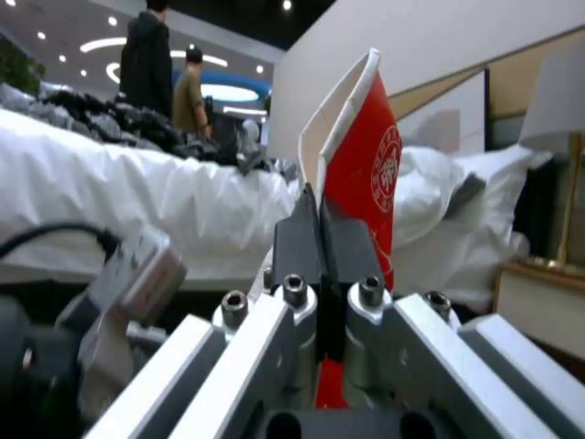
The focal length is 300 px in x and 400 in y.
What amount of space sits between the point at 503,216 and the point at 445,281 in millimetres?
353

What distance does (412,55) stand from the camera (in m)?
1.919

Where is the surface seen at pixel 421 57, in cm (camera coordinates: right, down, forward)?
(79.5, -76.6, 184.4)

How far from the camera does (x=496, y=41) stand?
4.625ft

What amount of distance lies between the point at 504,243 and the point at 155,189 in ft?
3.738

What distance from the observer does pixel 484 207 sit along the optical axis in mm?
1121

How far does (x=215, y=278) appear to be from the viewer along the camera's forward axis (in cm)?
67.9

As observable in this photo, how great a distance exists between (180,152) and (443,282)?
0.871 meters

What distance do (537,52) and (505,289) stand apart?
2.648 ft

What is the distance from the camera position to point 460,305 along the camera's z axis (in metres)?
1.025

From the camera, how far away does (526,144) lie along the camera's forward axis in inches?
41.22

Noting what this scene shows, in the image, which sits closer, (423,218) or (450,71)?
(423,218)

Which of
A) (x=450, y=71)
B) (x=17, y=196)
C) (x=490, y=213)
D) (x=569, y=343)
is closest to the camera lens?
(x=17, y=196)

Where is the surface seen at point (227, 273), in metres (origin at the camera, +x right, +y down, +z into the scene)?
(-0.154, 0.091, 0.682)

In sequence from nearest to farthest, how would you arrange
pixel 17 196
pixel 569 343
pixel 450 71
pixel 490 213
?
pixel 17 196 < pixel 569 343 < pixel 490 213 < pixel 450 71

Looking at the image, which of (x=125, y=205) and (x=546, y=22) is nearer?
(x=125, y=205)

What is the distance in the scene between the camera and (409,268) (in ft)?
2.979

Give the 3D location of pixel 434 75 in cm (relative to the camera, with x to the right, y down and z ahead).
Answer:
(82.7, -64.5, 174.3)

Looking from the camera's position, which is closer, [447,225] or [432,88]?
[447,225]

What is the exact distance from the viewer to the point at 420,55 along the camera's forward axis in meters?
1.854

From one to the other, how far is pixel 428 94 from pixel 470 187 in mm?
853

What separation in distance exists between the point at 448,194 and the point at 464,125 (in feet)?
2.061

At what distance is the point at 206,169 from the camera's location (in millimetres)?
690
